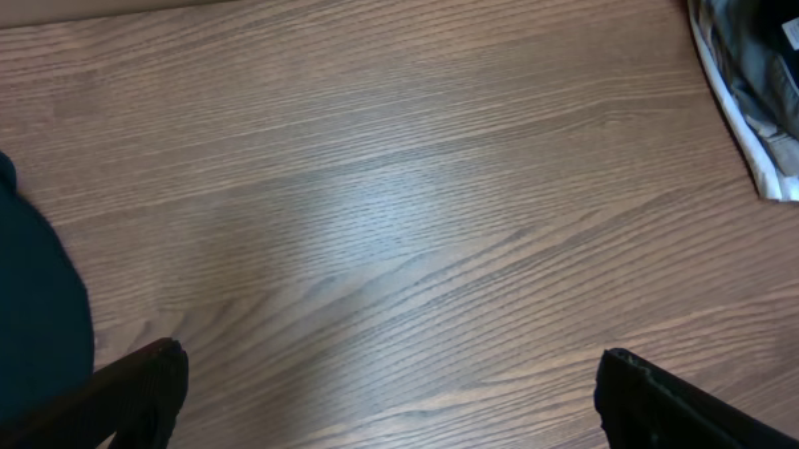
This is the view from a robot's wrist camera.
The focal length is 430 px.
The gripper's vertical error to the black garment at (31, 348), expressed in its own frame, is 157 millimetres down.
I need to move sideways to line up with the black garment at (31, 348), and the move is 267 millimetres to the left.
